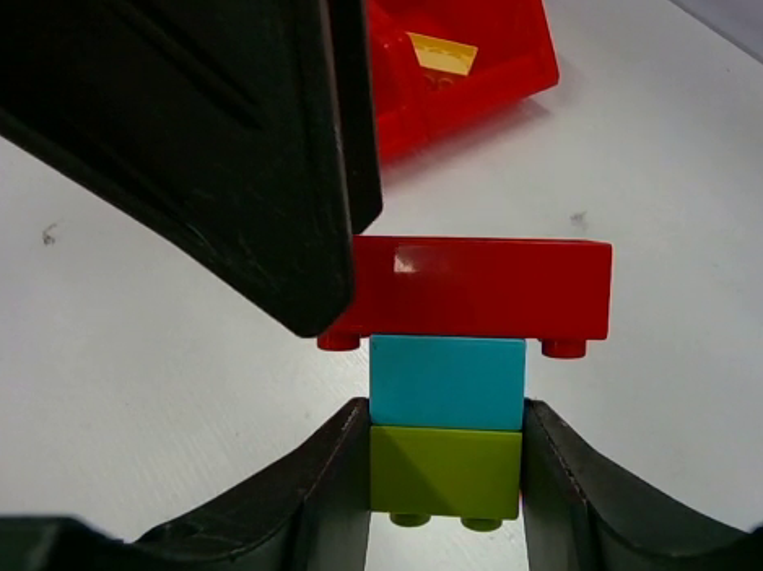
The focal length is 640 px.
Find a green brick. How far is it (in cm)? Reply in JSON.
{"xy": [459, 472], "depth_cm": 13.3}
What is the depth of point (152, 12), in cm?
8.4
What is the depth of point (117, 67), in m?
0.087
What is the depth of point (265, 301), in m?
0.106
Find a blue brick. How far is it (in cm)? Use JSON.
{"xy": [430, 381], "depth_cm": 13.0}
